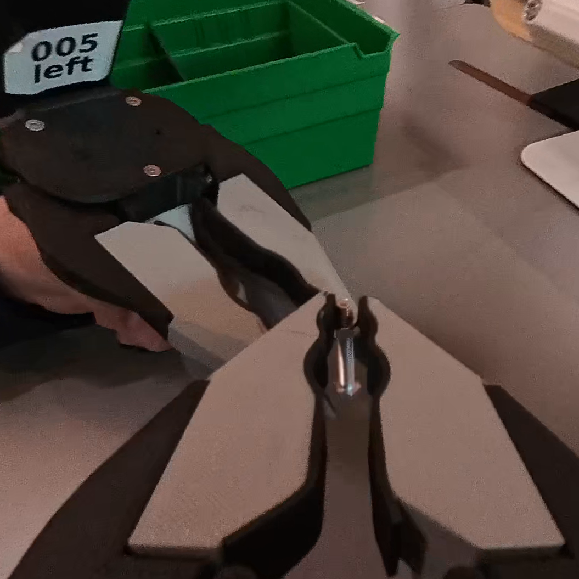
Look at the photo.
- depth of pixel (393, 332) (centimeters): 11
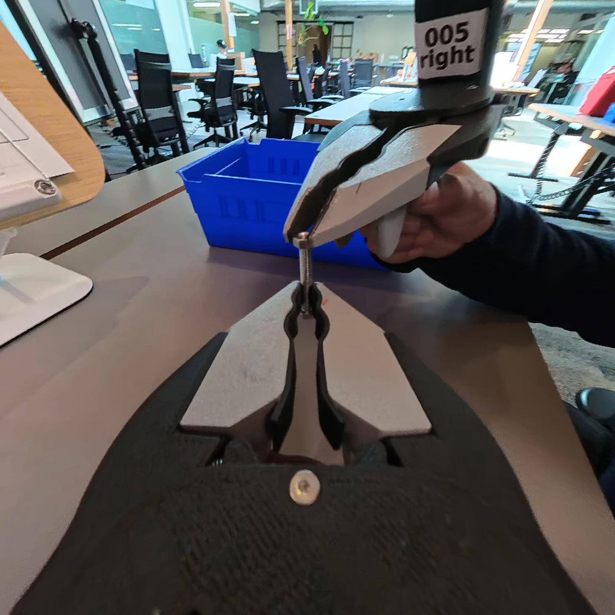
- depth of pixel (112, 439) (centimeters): 18
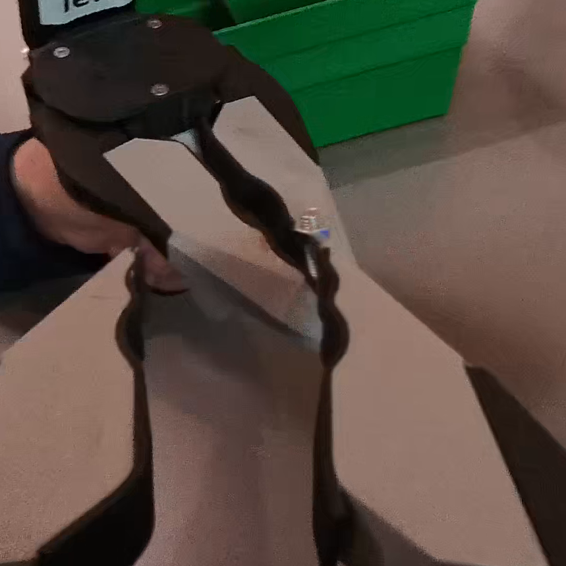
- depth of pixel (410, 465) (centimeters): 8
